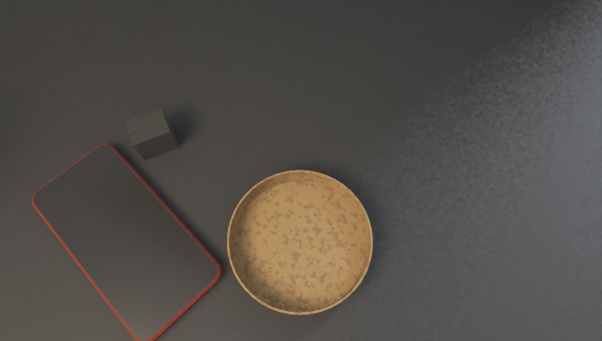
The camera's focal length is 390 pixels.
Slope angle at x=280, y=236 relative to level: 0 deg
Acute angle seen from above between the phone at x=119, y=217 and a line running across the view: 45 deg
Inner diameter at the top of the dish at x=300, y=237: 10 cm
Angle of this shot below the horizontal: 67 deg
